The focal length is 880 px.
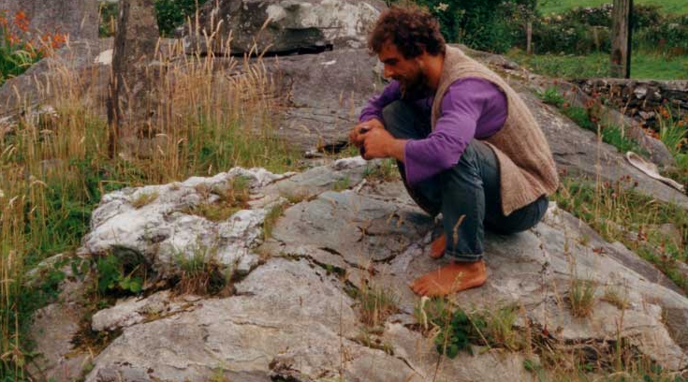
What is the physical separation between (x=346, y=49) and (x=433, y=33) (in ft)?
15.4

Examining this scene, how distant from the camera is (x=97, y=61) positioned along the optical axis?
24.7ft

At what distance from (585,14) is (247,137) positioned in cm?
1795

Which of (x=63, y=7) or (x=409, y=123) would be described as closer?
(x=409, y=123)

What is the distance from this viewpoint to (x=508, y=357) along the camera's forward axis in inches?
156

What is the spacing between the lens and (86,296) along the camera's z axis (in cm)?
440

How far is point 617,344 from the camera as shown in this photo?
3.98 m

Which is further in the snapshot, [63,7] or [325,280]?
[63,7]

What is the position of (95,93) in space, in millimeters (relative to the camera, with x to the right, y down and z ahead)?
(-1947, -768, 6881)

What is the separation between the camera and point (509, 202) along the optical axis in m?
4.26

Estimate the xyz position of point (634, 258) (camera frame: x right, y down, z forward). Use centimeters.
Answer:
(178, 42, 546)

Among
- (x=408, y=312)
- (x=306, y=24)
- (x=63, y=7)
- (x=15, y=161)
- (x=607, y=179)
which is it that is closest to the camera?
(x=408, y=312)

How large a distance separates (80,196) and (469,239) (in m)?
2.74

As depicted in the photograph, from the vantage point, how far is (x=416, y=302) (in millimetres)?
4228

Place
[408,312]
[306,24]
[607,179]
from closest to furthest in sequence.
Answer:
1. [408,312]
2. [607,179]
3. [306,24]

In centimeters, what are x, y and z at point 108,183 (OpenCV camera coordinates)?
(-156, -5, 580)

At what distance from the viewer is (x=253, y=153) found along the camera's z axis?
20.9ft

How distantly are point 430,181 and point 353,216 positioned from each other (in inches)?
28.3

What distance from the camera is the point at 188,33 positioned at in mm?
9523

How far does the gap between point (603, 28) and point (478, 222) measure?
18.1m

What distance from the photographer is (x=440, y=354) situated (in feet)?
13.1

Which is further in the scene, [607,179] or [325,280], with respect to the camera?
[607,179]

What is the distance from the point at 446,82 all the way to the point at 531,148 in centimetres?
57
